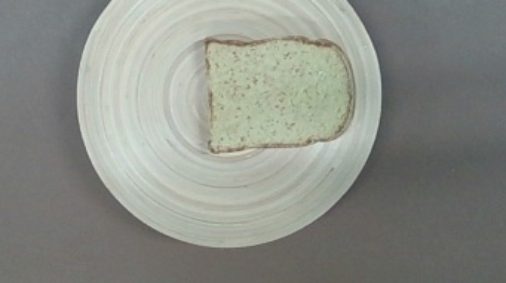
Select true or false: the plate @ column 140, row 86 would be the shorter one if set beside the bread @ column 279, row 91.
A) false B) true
A
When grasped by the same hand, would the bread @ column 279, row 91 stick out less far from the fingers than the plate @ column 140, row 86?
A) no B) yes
B
